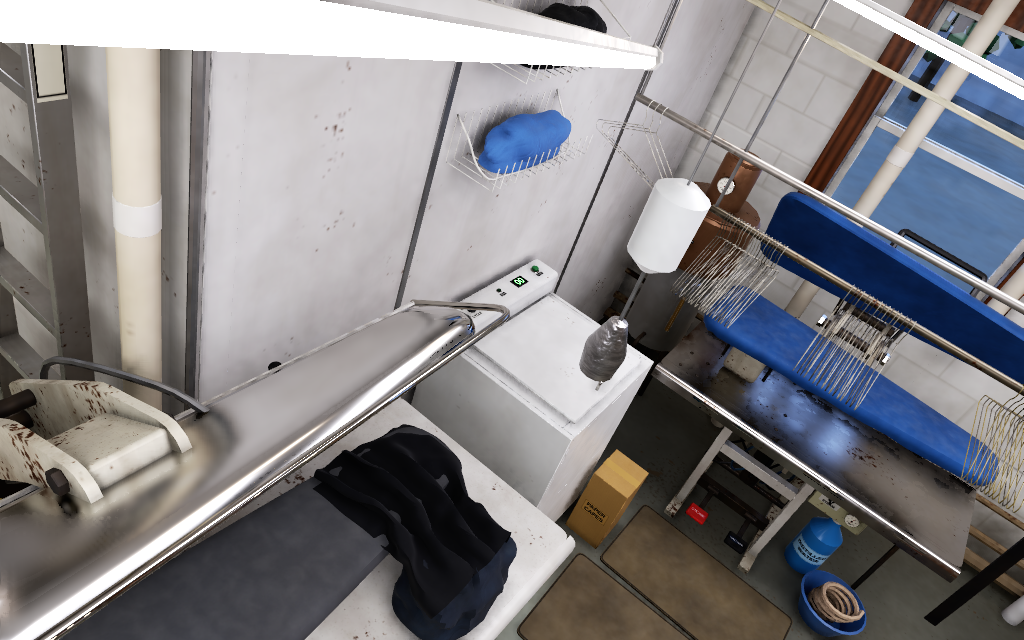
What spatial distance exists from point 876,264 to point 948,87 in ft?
2.52

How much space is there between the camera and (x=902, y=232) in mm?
2734

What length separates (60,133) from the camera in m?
1.41

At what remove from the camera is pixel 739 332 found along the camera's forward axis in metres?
2.85

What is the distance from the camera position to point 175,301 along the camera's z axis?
159.0 centimetres

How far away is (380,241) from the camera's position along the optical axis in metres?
2.00

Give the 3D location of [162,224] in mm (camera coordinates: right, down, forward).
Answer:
(-718, -196, 1499)

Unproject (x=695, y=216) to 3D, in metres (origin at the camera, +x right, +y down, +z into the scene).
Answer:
(0.420, -0.237, 1.671)

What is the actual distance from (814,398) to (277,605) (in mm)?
2403

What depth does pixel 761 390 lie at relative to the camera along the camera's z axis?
3.07 metres

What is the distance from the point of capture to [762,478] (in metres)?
3.19

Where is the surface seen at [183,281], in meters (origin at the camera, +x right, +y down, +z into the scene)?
(-0.692, -0.081, 1.537)

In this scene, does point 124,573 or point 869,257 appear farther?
point 869,257

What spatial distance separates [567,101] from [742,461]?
1.78 meters

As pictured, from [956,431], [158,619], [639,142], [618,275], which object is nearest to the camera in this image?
[158,619]

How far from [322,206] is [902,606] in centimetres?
330.0

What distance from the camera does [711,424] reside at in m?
4.06

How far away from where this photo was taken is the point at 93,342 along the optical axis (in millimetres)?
1937

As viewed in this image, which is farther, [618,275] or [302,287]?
[618,275]

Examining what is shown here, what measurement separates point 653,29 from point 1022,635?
3357mm

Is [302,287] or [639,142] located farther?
[639,142]

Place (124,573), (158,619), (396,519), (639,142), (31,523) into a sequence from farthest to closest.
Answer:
(639,142), (396,519), (158,619), (31,523), (124,573)

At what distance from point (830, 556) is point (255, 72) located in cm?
341.0
